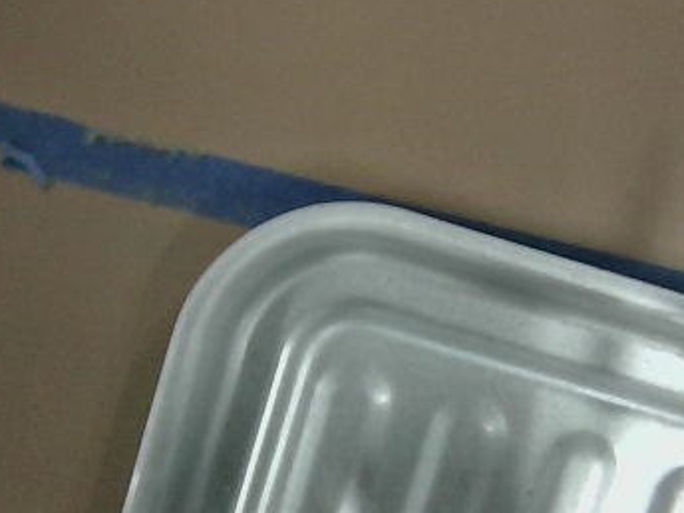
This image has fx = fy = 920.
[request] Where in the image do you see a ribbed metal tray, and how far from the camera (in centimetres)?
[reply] (273,261), 14.6 cm
